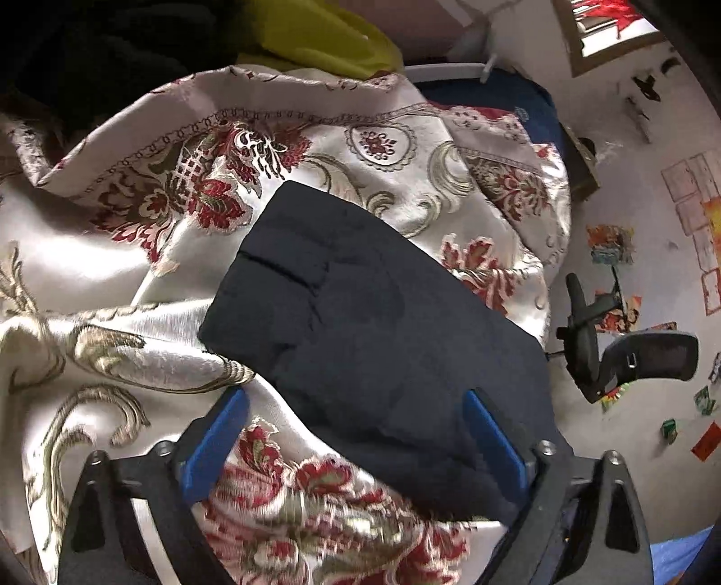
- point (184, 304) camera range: 11.0 cm
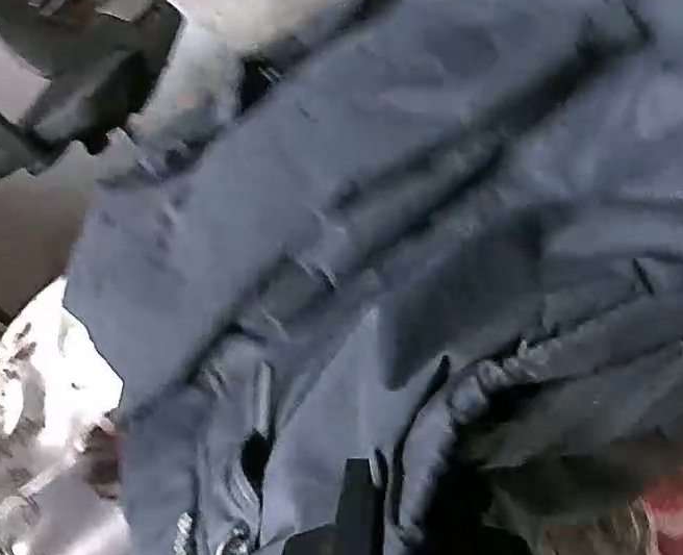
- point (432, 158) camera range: 34.8 cm
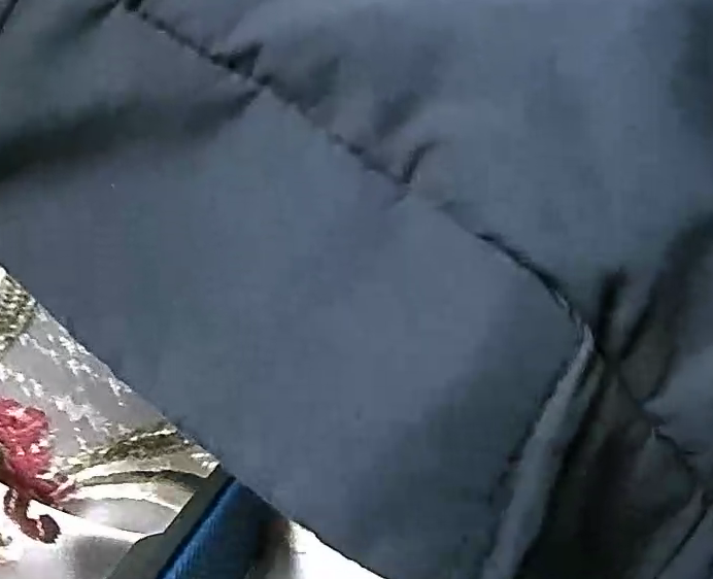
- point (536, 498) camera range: 8.7 cm
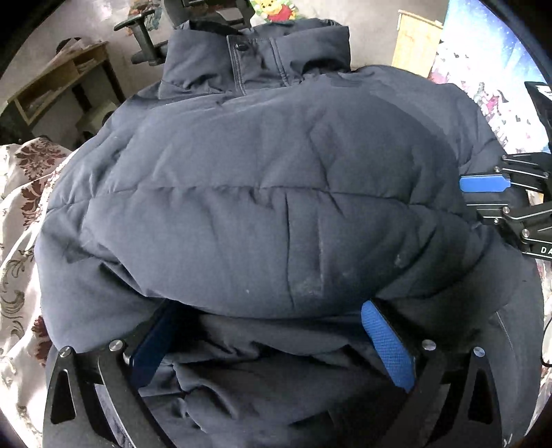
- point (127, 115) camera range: 16.2 cm
